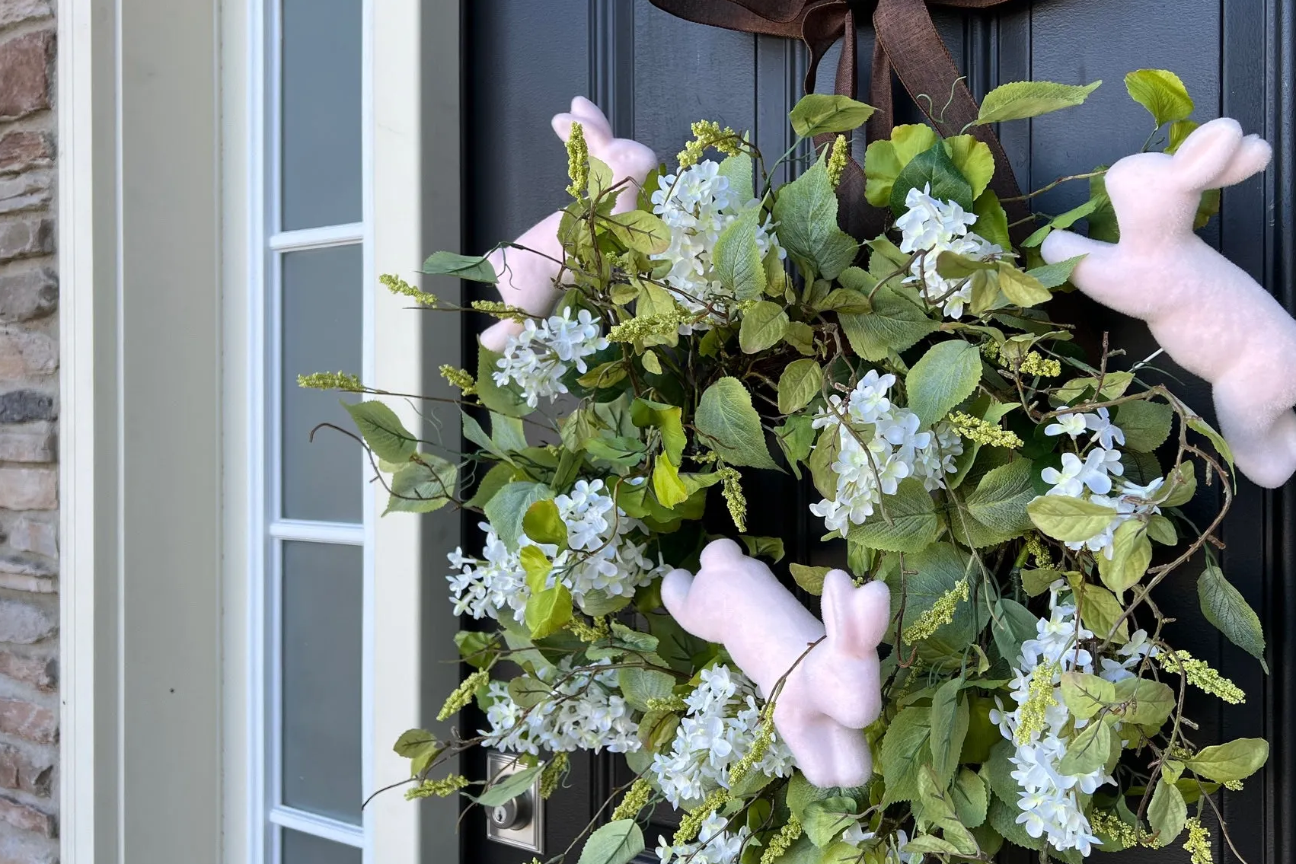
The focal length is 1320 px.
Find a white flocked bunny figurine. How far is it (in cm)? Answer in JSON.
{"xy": [1208, 296], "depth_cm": 68.1}
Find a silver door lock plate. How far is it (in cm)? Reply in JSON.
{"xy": [517, 809], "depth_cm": 107.2}
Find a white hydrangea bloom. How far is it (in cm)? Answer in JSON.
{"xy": [1054, 734], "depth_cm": 66.9}
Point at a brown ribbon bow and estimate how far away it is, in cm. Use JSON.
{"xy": [898, 4], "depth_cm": 81.5}
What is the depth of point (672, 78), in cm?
99.3
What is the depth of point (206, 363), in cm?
124.0
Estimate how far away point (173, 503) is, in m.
1.211
